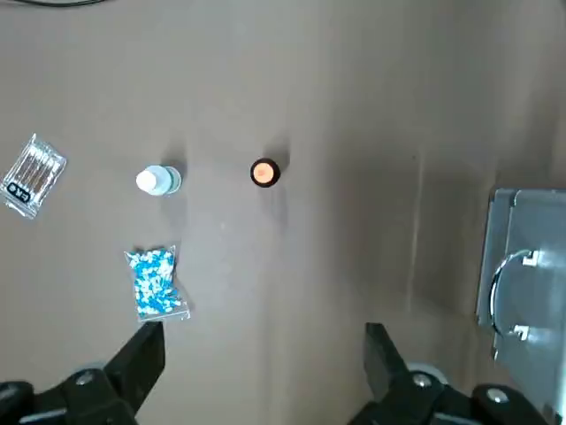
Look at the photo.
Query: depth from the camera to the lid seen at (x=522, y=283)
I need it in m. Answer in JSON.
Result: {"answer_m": 0.434}
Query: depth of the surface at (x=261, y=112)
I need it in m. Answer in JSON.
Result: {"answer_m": 0.574}
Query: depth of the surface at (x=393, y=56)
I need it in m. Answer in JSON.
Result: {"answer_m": 0.564}
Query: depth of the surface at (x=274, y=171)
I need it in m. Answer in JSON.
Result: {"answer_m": 0.504}
